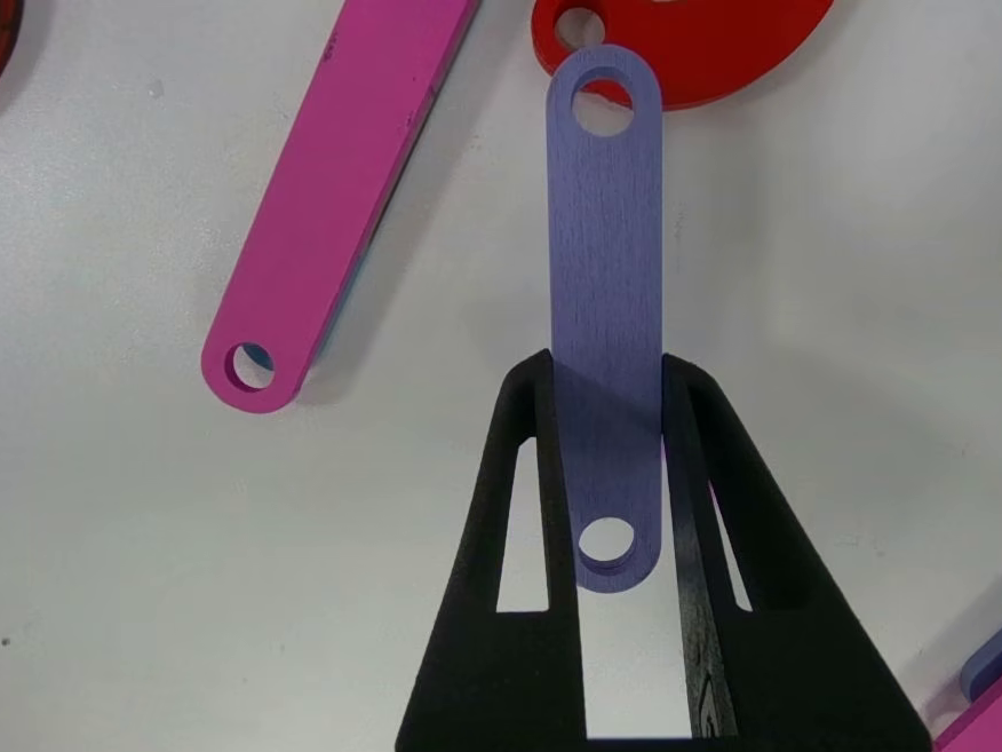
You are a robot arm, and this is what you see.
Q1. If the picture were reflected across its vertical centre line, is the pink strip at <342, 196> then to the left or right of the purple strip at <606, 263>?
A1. right

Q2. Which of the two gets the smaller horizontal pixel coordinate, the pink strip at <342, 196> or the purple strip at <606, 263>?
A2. the pink strip

